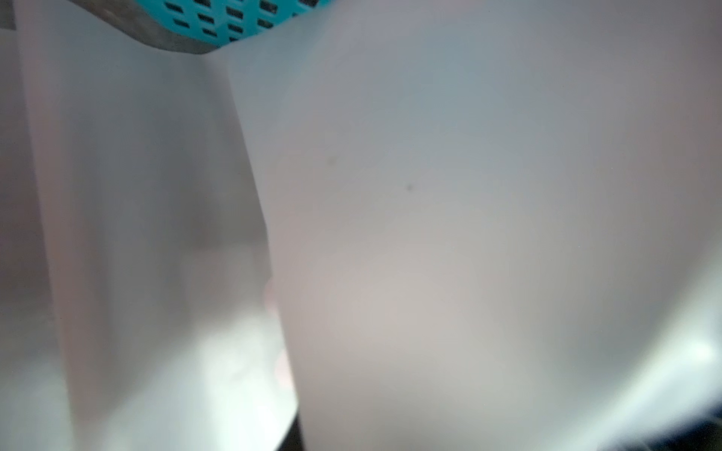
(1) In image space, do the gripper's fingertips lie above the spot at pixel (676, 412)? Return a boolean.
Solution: true
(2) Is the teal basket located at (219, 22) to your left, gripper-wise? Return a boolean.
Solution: true
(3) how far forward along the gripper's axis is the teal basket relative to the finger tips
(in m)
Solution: 0.08 metres
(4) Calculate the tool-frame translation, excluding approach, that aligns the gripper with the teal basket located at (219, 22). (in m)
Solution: 0.06 metres left and 0.11 metres up
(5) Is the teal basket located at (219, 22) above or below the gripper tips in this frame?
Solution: above
